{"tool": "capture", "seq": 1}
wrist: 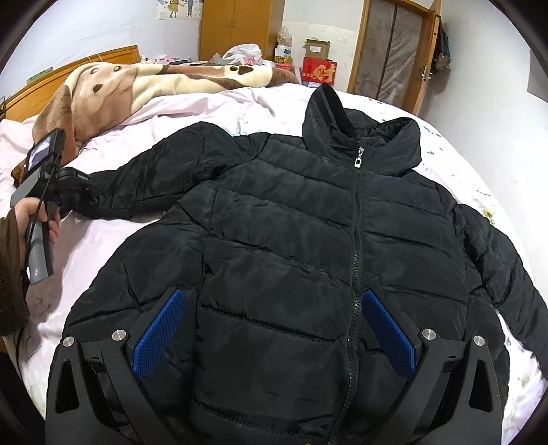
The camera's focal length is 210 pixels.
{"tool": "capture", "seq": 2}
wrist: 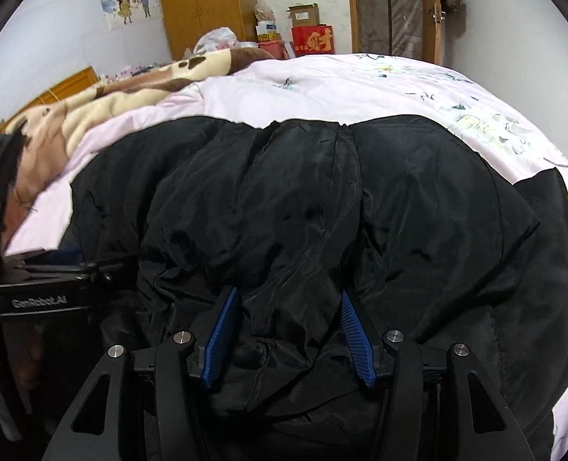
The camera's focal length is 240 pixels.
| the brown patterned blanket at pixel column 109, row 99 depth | 21 inches |
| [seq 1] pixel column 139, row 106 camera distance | 21 inches |
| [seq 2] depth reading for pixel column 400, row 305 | 4 inches |
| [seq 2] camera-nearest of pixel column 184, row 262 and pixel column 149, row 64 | Pixel column 184, row 262 |
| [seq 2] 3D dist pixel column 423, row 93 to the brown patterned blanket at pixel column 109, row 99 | 35 inches |
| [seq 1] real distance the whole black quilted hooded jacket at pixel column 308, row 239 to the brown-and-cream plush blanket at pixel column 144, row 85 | 31 inches |
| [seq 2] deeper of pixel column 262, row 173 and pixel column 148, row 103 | Pixel column 148, row 103 |
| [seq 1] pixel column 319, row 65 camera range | 74 inches |
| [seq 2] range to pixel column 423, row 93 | 15 inches |
